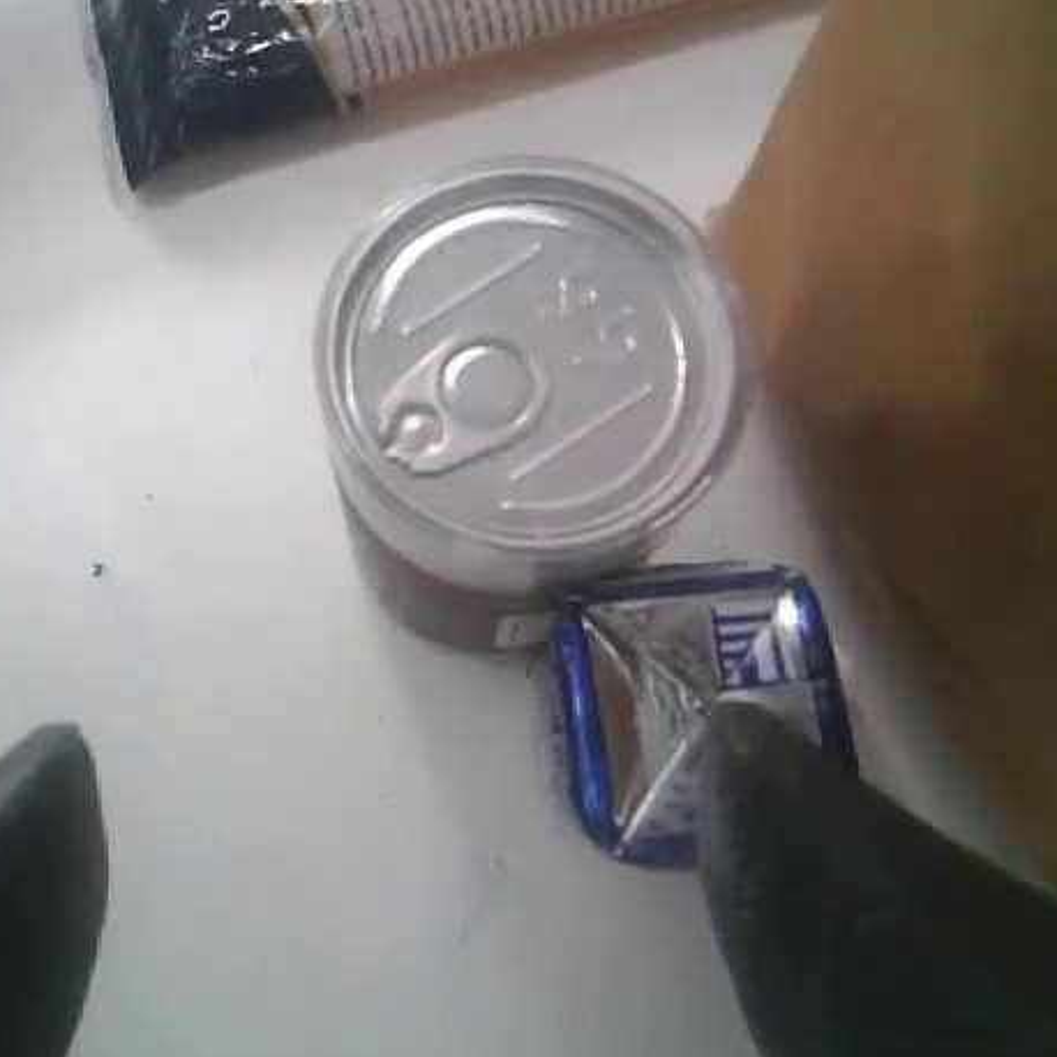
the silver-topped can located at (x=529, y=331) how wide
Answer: It's about 7.6 centimetres across.
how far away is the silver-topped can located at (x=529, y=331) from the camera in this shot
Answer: It's 19.7 centimetres away.
